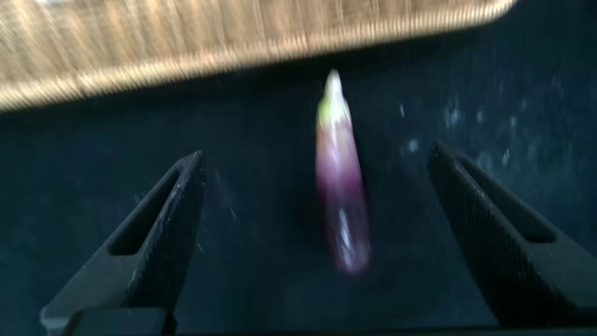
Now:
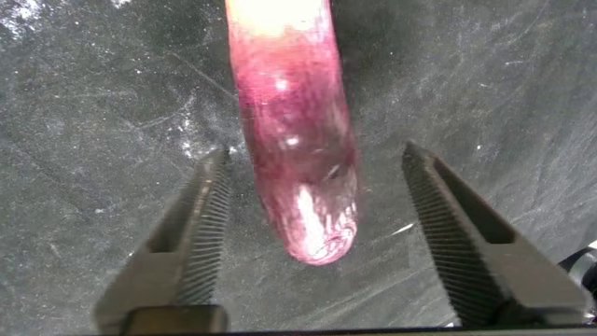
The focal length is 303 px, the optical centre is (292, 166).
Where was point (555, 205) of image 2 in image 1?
out of view
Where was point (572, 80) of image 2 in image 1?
out of view
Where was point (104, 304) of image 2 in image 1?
on the gripper
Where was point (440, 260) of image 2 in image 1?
on the gripper
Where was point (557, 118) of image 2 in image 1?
out of view
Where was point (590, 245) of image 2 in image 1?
out of view
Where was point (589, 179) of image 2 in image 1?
out of view
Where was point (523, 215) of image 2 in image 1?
out of view
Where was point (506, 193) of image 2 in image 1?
out of view
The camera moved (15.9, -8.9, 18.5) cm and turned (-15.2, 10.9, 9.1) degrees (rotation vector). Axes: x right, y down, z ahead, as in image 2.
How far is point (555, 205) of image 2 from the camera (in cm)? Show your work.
Same point in image 1: out of view, so can't triangulate
Depth by eye ≈ 28.9 cm
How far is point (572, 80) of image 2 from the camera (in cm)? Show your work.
Same point in image 1: out of view, so can't triangulate
Depth by eye ≈ 19.9 cm
